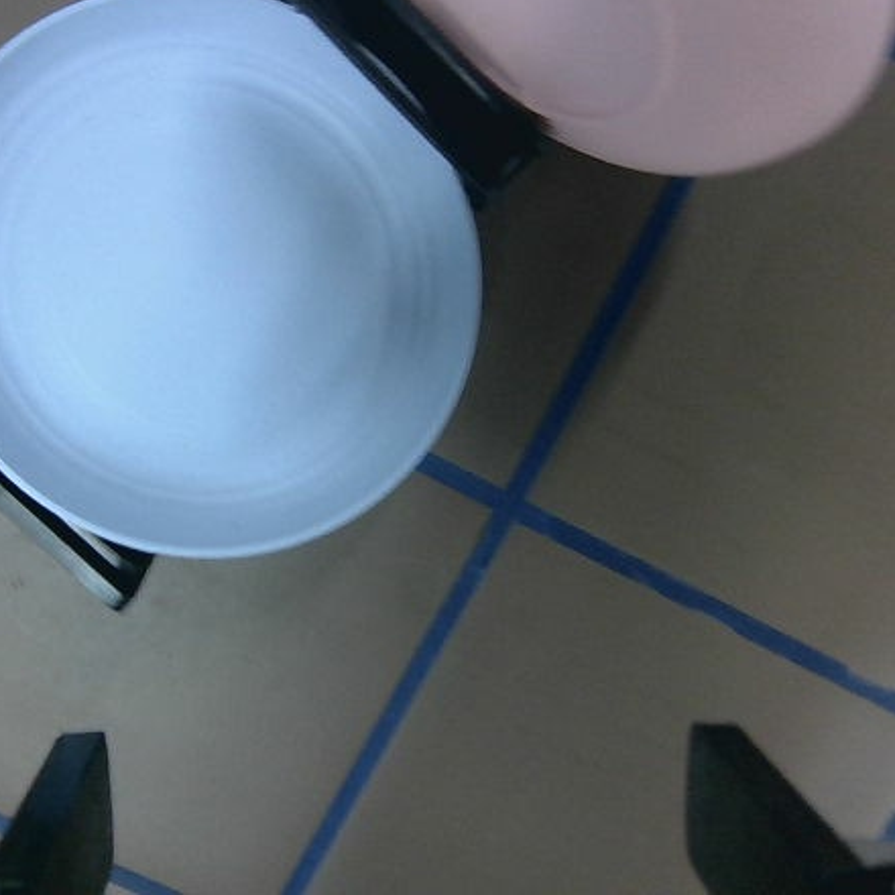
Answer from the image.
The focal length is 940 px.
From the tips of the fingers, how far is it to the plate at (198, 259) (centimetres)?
24.4 cm

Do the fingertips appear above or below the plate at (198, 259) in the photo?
below

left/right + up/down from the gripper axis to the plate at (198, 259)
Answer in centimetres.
left: 6.1 cm; up: 9.2 cm

